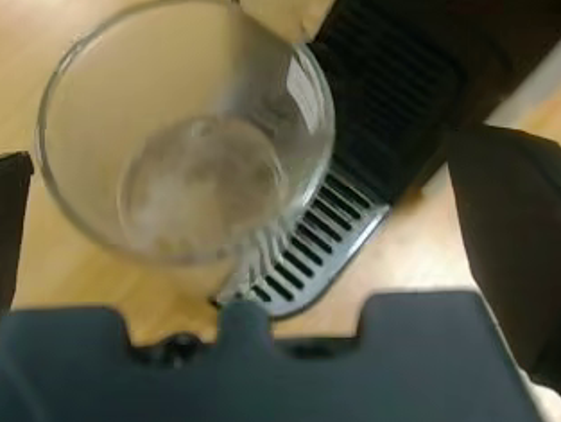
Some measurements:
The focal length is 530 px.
Q1. Between the point at x=357, y=221 and the point at x=128, y=399, which is at greater depth?
(A) the point at x=128, y=399
(B) the point at x=357, y=221
A1. (B)

Q2. Which sits further from the lens, the point at x=404, y=397 or the point at x=113, y=282?
(A) the point at x=404, y=397
(B) the point at x=113, y=282
A2. (B)

Q3. Please report the distance between the lens and the point at x=34, y=17.
(A) 119 mm
(B) 56 mm
(C) 256 mm
(D) 548 mm
A3. (C)

Q4. depth from camera for the point at x=472, y=67
(A) 264 mm
(B) 128 mm
(C) 1129 mm
(D) 546 mm
A4. (B)

Q5. Between the point at x=113, y=282 and the point at x=34, y=17, how far is it?
(A) 144 mm
(B) 287 mm
(C) 203 mm
A5. (A)

Q6. Tell me the distance between the camera and the point at x=47, y=60.
(A) 159 mm
(B) 249 mm
A6. (B)

